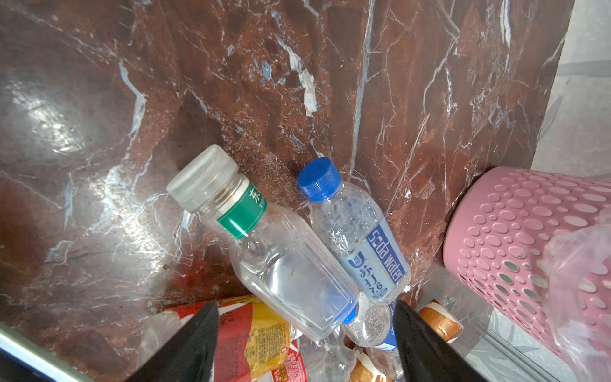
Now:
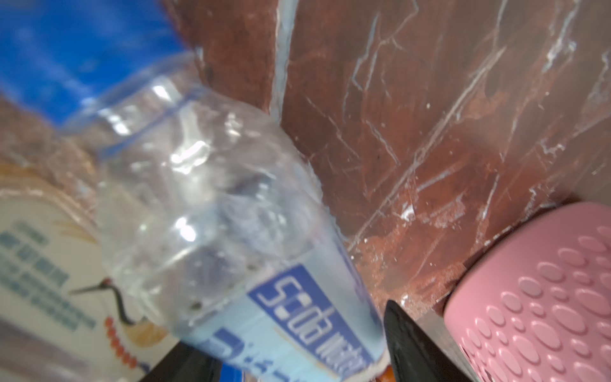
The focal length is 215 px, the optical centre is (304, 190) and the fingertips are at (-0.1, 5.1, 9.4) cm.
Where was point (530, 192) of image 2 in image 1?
[465, 169]
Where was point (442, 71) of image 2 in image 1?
[408, 129]
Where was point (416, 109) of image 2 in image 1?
[401, 145]
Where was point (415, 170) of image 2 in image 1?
[406, 171]
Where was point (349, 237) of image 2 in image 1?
[384, 213]
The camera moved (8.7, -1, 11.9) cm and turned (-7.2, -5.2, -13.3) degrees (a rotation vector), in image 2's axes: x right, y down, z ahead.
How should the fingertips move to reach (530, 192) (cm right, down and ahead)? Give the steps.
Same point in image 1: (465, 169)
Lens distortion: small
Corrected for the turn = (465, 169) rotated by (7.2, 5.2, 13.3) degrees = (503, 183)
Disparity in x = 503 - 530 = -27 px
Pixels from centre = 503 - 304 = 199 px
Depth = (focal length * move right - pixels from centre * move ahead) / disparity = (215 * 8.7 - 199 * 11.9) / (-27) = (1870.5 - 2368.1) / (-27) = -497.6 / (-27) = 18.4 cm
Right of the camera ~ 19.5 cm
Down from the camera ~ 0.2 cm
Offset = (right, down, depth) - fingertips = (19.5, 0.2, 18.4) - (-0.1, 5.1, 9.4) = (19.6, -4.9, 9.0) cm
If I closed now, would that point be between the fingertips? no
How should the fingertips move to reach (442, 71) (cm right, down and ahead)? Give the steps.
Same point in image 1: (408, 129)
Lens distortion: small
Corrected for the turn = (408, 129) rotated by (7.2, 5.2, 13.3) degrees = (454, 126)
Disparity in y = 126 - 71 = 55 px
Pixels from centre = 126 - 190 = -64 px
Depth = (focal length * move down - pixels from centre * move ahead) / disparity = (215 * (-1) - (-64) * 11.9) / 55 = (-215 - (-761.6)) / 55 = 546.6 / 55 = 9.9 cm
Right of the camera ~ 6.4 cm
Down from the camera ~ -5.2 cm
Offset = (right, down, depth) - fingertips = (6.4, -5.2, 9.9) - (-0.1, 5.1, 9.4) = (6.5, -10.3, 0.5) cm
If I closed now, would that point be between the fingertips? no
